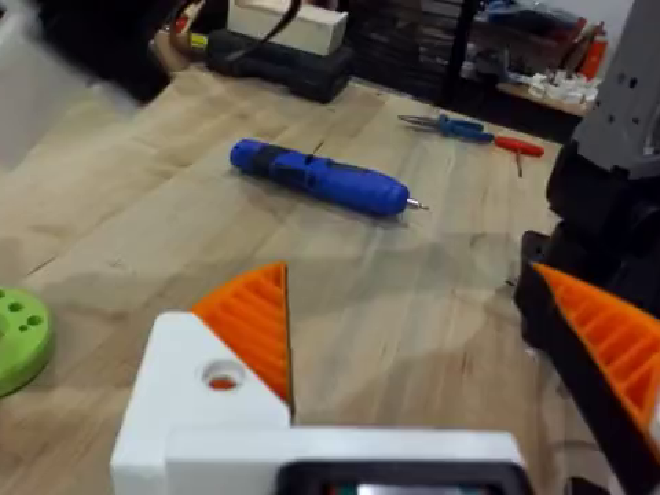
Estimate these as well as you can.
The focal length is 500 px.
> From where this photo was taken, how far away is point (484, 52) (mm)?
About 1790 mm.
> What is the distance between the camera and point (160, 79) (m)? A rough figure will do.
Point (160, 79) sits about 0.20 m away.
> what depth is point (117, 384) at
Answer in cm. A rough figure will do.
Its depth is about 31 cm.
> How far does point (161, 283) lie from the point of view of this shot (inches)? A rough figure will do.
Depth: 16 in.
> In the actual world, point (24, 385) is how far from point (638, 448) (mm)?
approx 316 mm
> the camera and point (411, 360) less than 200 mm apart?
No
